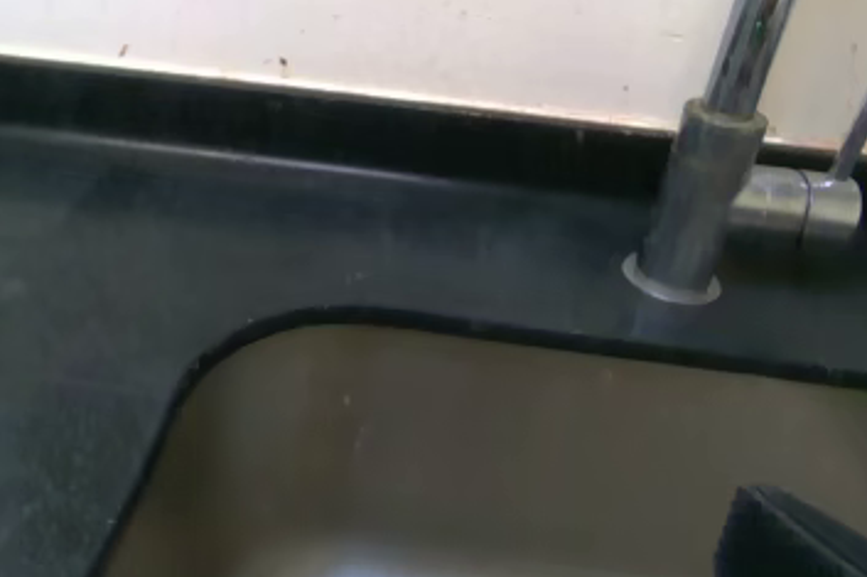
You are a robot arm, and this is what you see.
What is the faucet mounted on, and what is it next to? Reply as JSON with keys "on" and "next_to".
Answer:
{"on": "dark countertop", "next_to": "sink basin"}
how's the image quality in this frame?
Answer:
The image is soft and a bit blurry, with little fine detail.
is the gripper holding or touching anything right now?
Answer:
nothing visible
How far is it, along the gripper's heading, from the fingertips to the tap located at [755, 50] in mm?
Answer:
282
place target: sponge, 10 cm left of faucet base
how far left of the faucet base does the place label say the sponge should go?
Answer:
10 cm
